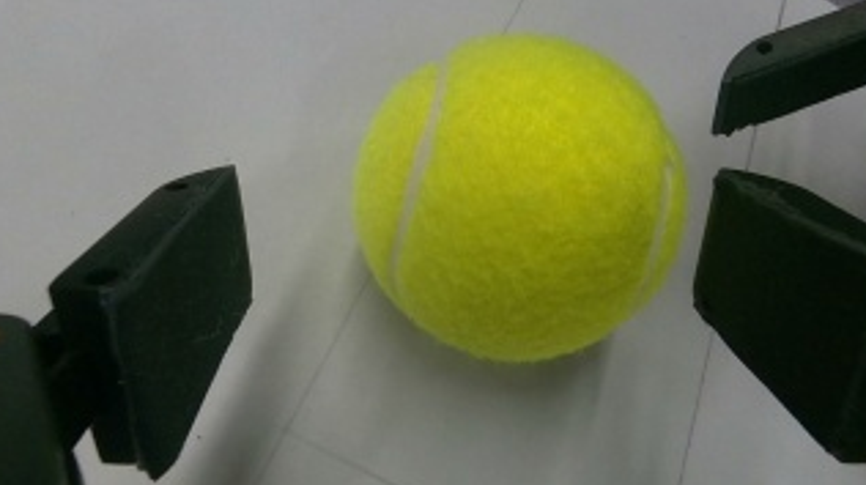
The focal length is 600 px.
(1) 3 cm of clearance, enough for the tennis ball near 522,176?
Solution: No
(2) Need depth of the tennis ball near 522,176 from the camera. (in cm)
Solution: ~9.6 cm
